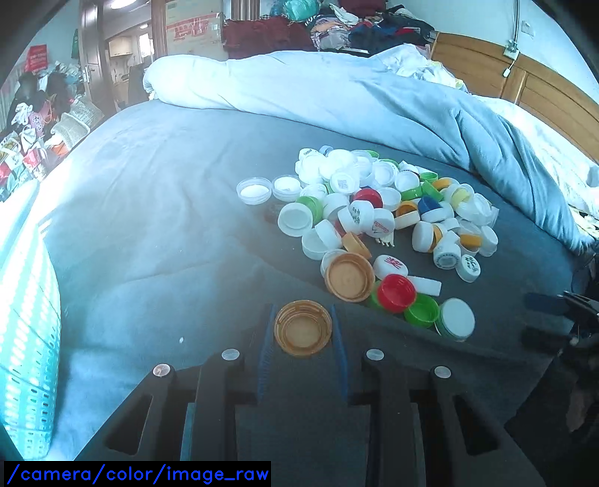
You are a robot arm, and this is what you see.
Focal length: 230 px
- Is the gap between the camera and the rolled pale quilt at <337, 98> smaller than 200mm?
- No
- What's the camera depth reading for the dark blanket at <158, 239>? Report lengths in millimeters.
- Approximately 199mm
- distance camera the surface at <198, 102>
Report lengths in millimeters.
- Approximately 538mm
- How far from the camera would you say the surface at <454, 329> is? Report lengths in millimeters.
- Approximately 145mm
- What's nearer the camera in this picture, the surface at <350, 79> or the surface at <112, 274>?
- The surface at <112, 274>
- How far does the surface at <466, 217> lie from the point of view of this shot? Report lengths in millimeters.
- Approximately 210mm
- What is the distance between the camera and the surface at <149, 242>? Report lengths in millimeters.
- Approximately 197mm
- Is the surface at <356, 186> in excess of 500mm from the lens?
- No
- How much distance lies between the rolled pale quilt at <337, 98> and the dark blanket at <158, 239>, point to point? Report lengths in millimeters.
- Approximately 482mm
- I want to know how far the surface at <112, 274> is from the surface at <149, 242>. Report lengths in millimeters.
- Approximately 51mm
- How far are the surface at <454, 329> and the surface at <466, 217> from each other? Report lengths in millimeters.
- Approximately 138mm
